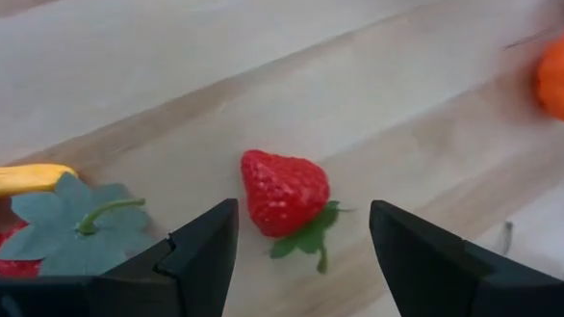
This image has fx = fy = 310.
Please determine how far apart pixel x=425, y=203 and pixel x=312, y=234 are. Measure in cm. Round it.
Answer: Approximately 6 cm.
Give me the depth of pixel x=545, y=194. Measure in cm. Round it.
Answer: Maybe 18 cm.
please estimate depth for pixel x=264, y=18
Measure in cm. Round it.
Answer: Pixel x=264, y=18 sits about 12 cm away.
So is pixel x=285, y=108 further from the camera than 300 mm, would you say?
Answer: no
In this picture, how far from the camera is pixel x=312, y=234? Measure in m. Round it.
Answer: Around 0.14 m.
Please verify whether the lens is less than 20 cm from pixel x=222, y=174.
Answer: yes
